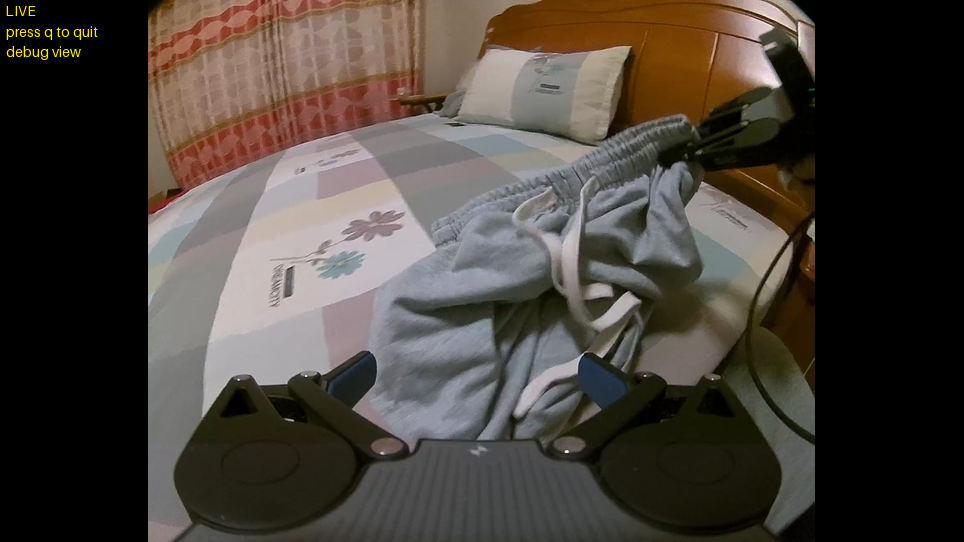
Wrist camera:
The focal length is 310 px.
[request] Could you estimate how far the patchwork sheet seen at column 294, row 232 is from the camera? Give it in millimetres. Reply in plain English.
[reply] The patchwork sheet seen at column 294, row 232 sits 489 mm from the camera.
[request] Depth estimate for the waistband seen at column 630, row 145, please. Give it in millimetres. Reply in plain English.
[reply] From where the picture was taken, the waistband seen at column 630, row 145 is about 239 mm away.
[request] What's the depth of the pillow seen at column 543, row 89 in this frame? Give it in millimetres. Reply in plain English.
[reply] The camera depth at the pillow seen at column 543, row 89 is 859 mm.
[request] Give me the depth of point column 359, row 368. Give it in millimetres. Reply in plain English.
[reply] Point column 359, row 368 lies at roughly 120 mm from the camera.
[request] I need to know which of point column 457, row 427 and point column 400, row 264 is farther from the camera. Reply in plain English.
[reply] Between point column 457, row 427 and point column 400, row 264, the object deeper in the scene is point column 400, row 264.
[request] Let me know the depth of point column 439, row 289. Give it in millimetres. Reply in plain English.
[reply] From the viewpoint of this photo, point column 439, row 289 is 197 mm away.
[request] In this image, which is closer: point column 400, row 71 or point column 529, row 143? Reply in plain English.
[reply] Depth-wise, of point column 400, row 71 and point column 529, row 143, the nearer is point column 529, row 143.
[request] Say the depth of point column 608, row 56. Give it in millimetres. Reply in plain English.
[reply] From where the picture was taken, point column 608, row 56 is about 725 mm away.
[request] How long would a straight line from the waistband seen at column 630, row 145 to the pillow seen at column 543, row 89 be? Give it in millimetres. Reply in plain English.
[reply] A string stretched from the waistband seen at column 630, row 145 to the pillow seen at column 543, row 89 would measure 798 mm.
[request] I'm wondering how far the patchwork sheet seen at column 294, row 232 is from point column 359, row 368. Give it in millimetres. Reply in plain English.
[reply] Measured in 3D, the distance from point column 359, row 368 to the patchwork sheet seen at column 294, row 232 is 481 mm.
